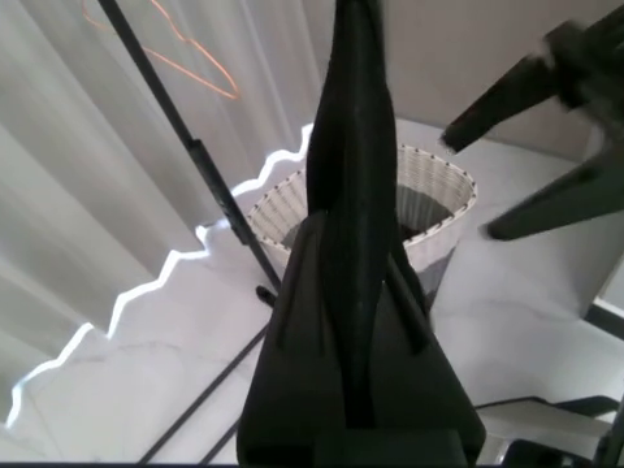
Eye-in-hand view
In terms of distance to the camera, which is greater: the spot at (555, 368) or the spot at (222, 243)?
The spot at (222, 243).

Estimate how far from the lens the spot at (216, 225) is.
5.5 ft.

Tell me the distance from the camera to the spot at (190, 324).
4.7 ft.

Work out how far the spot at (190, 111) is from the camera's viewpoint.
4.4 ft.

What's the distance to the spot at (410, 169) from the camera position?
3.5 ft.

the spot at (479, 332) further than 8 ft from cam
No.

